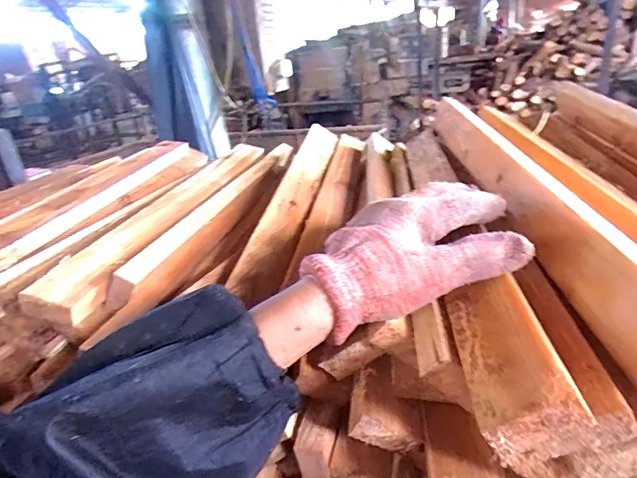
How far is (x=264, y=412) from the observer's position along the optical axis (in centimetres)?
24.7

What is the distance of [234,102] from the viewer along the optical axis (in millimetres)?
1584

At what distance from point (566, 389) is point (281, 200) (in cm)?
34.0

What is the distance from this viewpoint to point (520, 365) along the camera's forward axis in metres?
0.191

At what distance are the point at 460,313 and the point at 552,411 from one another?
81 mm

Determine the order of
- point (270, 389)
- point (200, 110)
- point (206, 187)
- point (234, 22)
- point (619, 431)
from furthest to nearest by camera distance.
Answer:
point (200, 110)
point (234, 22)
point (206, 187)
point (270, 389)
point (619, 431)

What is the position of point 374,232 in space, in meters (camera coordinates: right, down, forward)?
(0.034, -0.004, 0.257)

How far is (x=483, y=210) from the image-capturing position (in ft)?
0.949

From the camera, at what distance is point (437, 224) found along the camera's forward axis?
0.264 meters

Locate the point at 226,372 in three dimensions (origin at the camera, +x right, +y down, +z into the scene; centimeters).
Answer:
(-4.8, 6.9, 21.8)

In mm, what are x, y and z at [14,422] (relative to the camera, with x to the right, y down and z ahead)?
(-148, 89, 204)

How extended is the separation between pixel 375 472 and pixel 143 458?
14.6cm

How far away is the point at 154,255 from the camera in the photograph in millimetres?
370

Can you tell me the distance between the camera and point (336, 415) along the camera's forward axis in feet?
0.983

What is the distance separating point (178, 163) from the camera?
69.1cm

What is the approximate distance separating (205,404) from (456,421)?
6.01 inches

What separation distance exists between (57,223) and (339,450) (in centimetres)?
37.5

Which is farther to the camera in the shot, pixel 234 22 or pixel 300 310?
pixel 234 22

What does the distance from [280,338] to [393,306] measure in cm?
6.9

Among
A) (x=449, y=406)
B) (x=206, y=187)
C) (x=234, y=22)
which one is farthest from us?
(x=234, y=22)

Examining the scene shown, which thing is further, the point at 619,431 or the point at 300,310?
the point at 300,310

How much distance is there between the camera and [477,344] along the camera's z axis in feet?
0.719

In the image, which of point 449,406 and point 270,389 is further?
point 449,406
